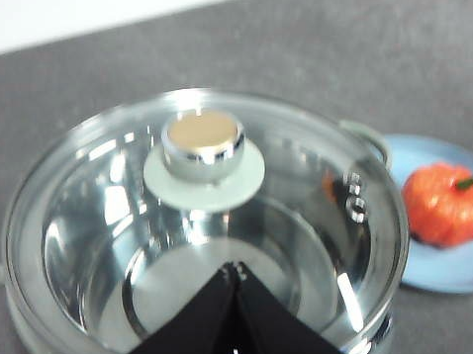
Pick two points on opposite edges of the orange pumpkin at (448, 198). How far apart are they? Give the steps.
Actual size ≈ 7.8 cm
Edge pixels: (440, 162), (458, 243)
Size in the image = √((458 - 440)² + (243 - 162)²) = 83 px
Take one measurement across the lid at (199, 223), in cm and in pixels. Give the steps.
Actual size ≈ 23.9 cm
Edge pixels: (5, 231), (404, 215)
Size in the image = √((404 - 5)² + (231 - 215)²) = 399 px
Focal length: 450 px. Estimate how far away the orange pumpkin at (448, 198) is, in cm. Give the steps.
Depth = focal length · actual size / size in the image = 450 · 7.8 / 83 = 42.3 cm
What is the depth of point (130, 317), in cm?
35.2
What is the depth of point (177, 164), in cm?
23.9
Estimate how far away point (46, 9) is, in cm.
68.7
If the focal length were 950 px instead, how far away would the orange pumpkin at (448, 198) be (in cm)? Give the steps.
Depth = focal length · actual size / size in the image = 950 · 7.8 / 83 = 89.3 cm
